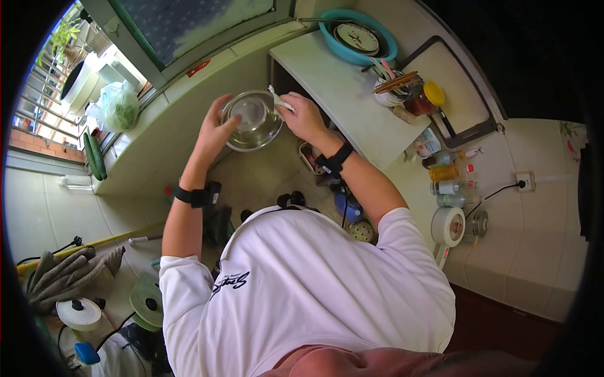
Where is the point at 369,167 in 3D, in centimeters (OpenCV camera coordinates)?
(14.4, -4.9, 37.2)

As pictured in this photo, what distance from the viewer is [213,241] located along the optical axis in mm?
1226

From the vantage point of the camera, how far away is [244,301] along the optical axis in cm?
22.5

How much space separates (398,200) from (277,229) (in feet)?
0.84

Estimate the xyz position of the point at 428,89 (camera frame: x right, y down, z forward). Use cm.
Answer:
(44.8, -35.7, 48.5)

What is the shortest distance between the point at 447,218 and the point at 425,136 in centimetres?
38.8

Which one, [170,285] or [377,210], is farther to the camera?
[377,210]

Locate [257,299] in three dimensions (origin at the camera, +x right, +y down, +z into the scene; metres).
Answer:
(-0.055, 0.147, 0.228)

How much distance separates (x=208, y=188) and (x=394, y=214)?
38.4cm

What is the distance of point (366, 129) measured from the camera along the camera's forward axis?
0.60 m

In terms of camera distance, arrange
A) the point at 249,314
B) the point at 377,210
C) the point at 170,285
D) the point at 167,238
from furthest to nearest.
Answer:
the point at 377,210 > the point at 167,238 > the point at 170,285 > the point at 249,314

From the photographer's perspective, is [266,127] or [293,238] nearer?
[293,238]

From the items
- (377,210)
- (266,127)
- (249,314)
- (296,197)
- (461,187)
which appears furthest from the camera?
(296,197)

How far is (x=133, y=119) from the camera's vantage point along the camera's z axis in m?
0.43

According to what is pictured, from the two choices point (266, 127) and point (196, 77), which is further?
point (196, 77)

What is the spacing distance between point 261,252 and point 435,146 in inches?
30.70

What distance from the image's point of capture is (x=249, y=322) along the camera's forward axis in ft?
0.65

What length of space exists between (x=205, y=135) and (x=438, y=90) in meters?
0.74

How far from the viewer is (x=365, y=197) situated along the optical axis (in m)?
0.38

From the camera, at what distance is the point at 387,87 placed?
502 mm

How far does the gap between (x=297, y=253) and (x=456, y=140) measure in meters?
0.81

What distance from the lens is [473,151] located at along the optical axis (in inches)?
22.19

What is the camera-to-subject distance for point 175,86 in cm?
51.1
